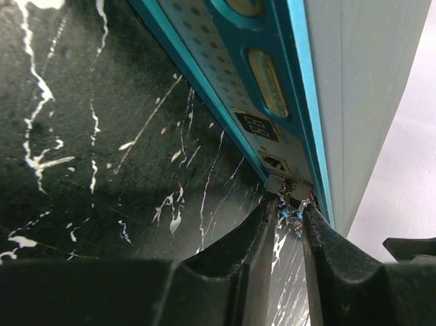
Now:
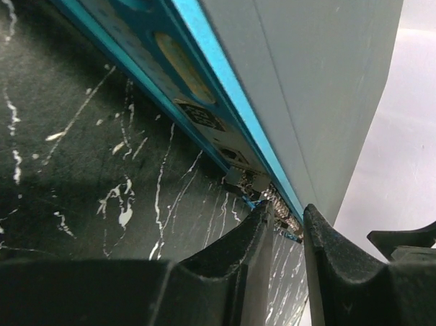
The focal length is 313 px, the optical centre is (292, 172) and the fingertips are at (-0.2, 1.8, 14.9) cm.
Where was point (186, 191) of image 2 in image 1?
[227, 197]
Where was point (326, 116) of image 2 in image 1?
[363, 126]
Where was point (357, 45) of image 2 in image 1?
[394, 56]
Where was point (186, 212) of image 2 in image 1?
[224, 219]
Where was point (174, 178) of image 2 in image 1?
[218, 185]
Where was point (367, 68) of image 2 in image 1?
[395, 77]
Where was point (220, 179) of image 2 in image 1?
[256, 186]
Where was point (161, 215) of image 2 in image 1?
[204, 222]
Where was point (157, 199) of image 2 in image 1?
[202, 206]
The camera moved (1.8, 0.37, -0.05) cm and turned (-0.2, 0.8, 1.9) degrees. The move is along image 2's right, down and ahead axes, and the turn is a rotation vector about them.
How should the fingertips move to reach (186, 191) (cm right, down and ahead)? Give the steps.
In image 1: (227, 197)
Lens distortion: small
Corrected for the turn = (227, 197) rotated by (0.2, -0.8, -1.9) degrees = (223, 198)
Parallax in x = 223 - 186 = 37 px
Pixels from centre = 223 - 292 = -69 px
Depth = (focal length × move right - pixels from centre × move ahead) / parallax = (313 × 1.8 - (-69) × (-0.05)) / 37 = (563.4 - 3.45) / 37 = 559.95 / 37 = 15.1 cm
Right of the camera = (x - centre x) × depth / focal length = (186 - 292) × 15.1 / 313 = -5.1 cm
Down from the camera = (y - centre y) × depth / focal length = (191 - 172) × 15.1 / 313 = 0.9 cm
From the fingertips = (right, down, depth) - fingertips = (-5.1, 0.9, 15.1) - (-0.2, 1.8, 14.9) = (-4.9, -0.9, 0.2) cm
Is that point where the fingertips would close? maybe
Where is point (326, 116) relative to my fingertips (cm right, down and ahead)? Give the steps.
In image 1: (363, 126)
Lens distortion: small
Corrected for the turn = (363, 126) rotated by (0.2, -0.8, -1.9) degrees = (357, 123)
Parallax in x = 357 - 326 = 31 px
Pixels from centre = 357 - 292 = 65 px
Depth = (focal length × move right - pixels from centre × move ahead) / parallax = (313 × 1.8 - 65 × (-0.05)) / 31 = (563.4 - (-3.25)) / 31 = 566.65 / 31 = 18.3 cm
Right of the camera = (x - centre x) × depth / focal length = (326 - 292) × 18.3 / 313 = 2.0 cm
Down from the camera = (y - centre y) × depth / focal length = (116 - 172) × 18.3 / 313 = -3.3 cm
From the fingertips = (right, down, depth) - fingertips = (2.0, -3.3, 18.3) - (-0.2, 1.8, 14.9) = (2.2, -5.1, 3.4) cm
Is that point where the fingertips would close? no
